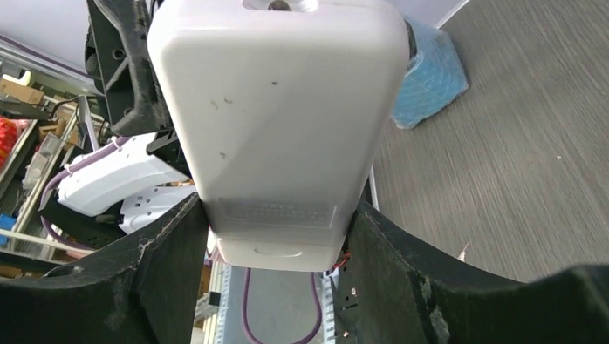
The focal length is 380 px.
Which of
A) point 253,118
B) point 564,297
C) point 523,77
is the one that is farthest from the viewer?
point 523,77

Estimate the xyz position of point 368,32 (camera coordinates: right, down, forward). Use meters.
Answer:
(0.012, -0.026, 0.070)

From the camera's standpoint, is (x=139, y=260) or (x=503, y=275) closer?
(x=139, y=260)

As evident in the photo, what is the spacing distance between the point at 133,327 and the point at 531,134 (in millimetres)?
393

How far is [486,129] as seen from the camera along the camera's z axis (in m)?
0.414

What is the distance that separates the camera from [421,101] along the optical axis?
46.3 centimetres

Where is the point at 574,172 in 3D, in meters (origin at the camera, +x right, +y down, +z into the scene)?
(0.226, 0.000, 0.325)

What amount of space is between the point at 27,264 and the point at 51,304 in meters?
3.765

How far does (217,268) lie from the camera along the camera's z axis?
0.916m

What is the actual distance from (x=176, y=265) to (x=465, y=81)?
1.444 ft

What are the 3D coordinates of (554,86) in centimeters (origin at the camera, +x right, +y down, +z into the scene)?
(23.7, -8.2, 36.4)

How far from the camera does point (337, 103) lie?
8.1 cm

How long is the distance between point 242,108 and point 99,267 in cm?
4.4

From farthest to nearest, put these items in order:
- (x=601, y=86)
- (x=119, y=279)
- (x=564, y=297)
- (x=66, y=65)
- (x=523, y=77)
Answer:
(x=66, y=65) > (x=523, y=77) > (x=601, y=86) > (x=119, y=279) > (x=564, y=297)

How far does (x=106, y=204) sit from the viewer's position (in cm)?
43.2

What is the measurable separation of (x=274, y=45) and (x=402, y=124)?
0.455m

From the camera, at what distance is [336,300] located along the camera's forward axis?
0.518m

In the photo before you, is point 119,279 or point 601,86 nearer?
point 119,279

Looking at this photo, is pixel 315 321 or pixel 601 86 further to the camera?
pixel 315 321

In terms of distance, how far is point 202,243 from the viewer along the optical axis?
0.127 m

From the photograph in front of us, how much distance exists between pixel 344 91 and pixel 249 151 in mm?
31

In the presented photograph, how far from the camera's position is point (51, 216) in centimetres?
42.9

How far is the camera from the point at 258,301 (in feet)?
2.306
